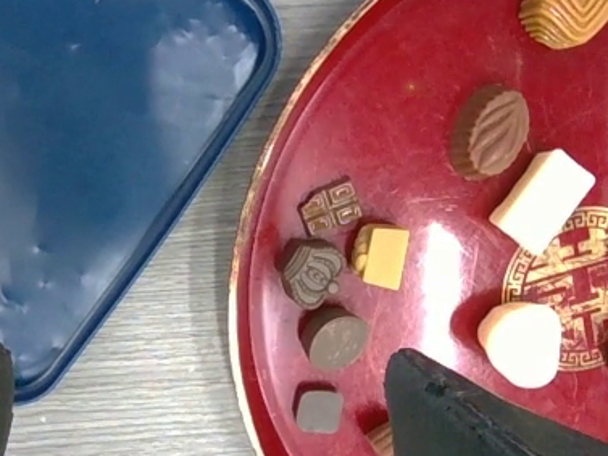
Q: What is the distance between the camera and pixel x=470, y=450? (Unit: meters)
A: 0.104 meters or so.
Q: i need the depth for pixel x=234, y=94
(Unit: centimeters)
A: Approximately 26.7 centimeters.
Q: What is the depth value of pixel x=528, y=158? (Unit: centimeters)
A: About 29.5 centimeters.
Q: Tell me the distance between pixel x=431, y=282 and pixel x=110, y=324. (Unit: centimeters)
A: My estimate is 13.2 centimeters.
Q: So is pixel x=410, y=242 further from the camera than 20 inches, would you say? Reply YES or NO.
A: NO
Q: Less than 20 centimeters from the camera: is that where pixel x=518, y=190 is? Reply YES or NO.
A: NO
